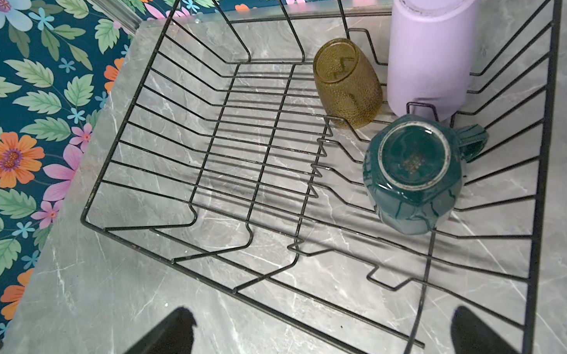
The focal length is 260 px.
- How far does the surface at [72, 258] lie from the point of view of this shot, in centimetres?
= 55.0
- What's the distance from my viewpoint to the surface at [243, 61], in centimetres?
= 47.6
- which is nearer, the surface at [542, 353] or the surface at [430, 166]
= surface at [430, 166]
- What's the distance from my viewpoint to the surface at [209, 134], in centimetres?
= 46.7
